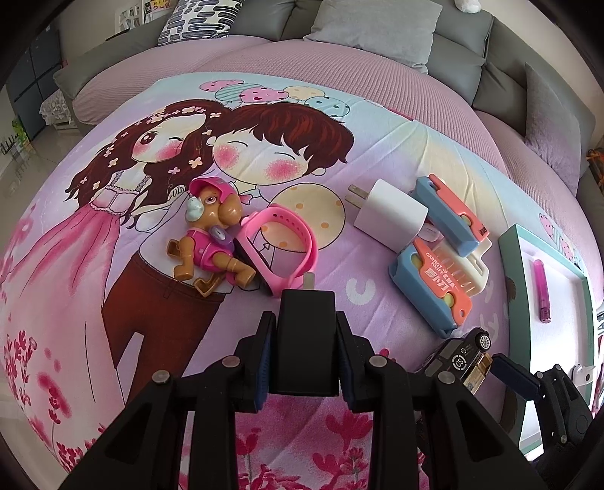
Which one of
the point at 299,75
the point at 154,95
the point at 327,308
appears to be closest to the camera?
the point at 327,308

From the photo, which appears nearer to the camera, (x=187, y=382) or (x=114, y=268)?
(x=187, y=382)

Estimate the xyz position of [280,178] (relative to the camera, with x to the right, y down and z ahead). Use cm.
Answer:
(-1.7, -6.8, 18.4)

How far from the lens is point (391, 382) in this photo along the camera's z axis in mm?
66

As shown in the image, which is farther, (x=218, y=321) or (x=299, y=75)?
(x=299, y=75)

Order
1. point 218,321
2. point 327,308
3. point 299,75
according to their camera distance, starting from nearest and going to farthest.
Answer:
point 327,308
point 218,321
point 299,75

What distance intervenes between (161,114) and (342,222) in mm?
261

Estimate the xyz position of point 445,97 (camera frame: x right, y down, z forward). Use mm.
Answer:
(367, -414, 394)

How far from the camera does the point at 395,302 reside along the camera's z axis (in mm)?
149

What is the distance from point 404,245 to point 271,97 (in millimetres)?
244

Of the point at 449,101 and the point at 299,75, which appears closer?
the point at 299,75

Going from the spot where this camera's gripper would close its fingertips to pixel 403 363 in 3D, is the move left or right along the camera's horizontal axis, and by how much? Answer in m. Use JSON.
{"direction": "right", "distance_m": 0.067}

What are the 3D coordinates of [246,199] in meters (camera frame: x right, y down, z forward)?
(-0.043, -0.047, 0.175)

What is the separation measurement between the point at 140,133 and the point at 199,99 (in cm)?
9.0

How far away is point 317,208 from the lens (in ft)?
0.580

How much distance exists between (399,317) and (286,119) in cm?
22.1

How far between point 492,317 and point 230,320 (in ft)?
0.708

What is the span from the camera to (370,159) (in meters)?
0.205

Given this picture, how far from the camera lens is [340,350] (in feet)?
0.302

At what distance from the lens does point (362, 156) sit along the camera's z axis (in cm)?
20.5

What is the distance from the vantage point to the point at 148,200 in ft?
0.533

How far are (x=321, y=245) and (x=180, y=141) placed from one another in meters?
0.177

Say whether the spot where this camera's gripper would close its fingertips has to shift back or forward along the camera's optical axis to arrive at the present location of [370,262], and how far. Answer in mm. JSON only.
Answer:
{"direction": "forward", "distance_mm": 31}

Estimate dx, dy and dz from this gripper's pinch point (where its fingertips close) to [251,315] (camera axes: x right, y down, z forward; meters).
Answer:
(-0.029, -0.001, 0.005)

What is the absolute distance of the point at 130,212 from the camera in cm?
15.5

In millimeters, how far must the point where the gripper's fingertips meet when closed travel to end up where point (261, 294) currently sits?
30

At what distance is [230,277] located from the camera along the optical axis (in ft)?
0.427
